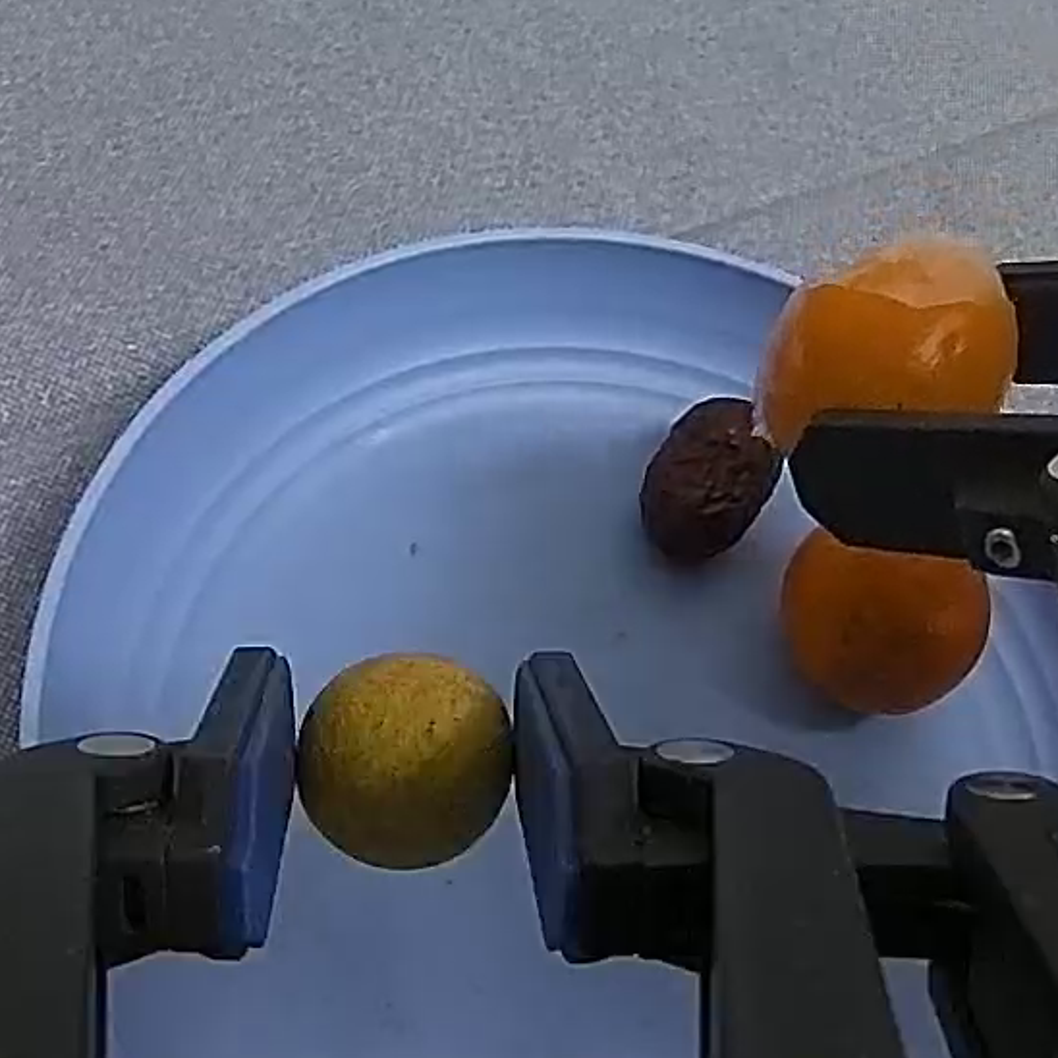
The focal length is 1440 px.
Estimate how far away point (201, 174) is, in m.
0.297
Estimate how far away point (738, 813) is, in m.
0.094
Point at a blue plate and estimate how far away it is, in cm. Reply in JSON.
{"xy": [406, 452], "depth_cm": 25.9}
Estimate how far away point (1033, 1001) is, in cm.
7.2
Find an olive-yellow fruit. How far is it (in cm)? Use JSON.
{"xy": [406, 740], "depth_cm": 14.0}
